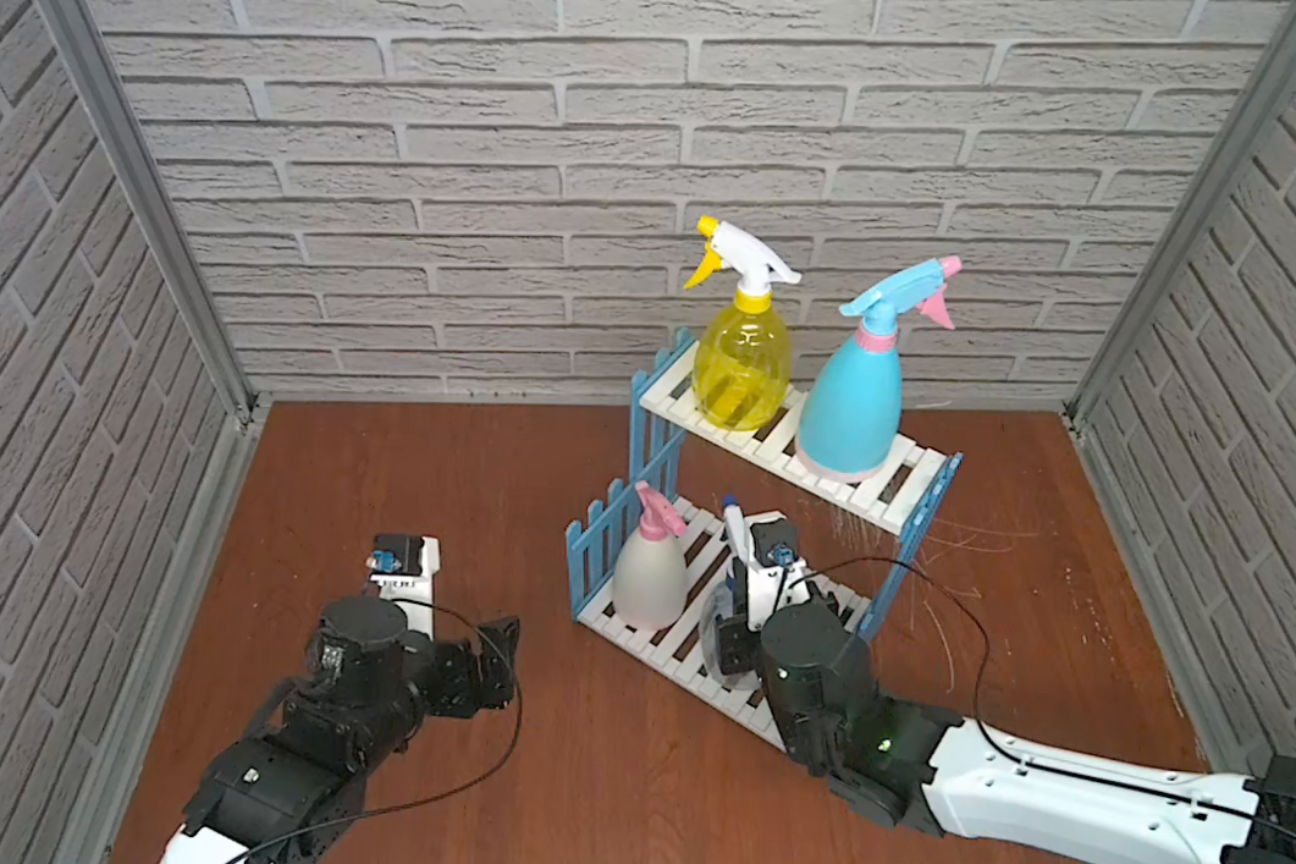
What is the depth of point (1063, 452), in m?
1.188
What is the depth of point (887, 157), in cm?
98.7
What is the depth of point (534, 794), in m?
0.887
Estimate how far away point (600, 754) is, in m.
0.919
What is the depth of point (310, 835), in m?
0.523
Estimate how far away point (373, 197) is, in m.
1.026
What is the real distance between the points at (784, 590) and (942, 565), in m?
0.479
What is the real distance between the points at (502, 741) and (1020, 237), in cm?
84.1
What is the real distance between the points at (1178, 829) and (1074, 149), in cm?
77.9
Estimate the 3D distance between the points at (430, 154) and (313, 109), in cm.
12.8
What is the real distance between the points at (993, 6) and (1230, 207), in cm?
36.9
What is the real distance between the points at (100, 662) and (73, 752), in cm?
9.5
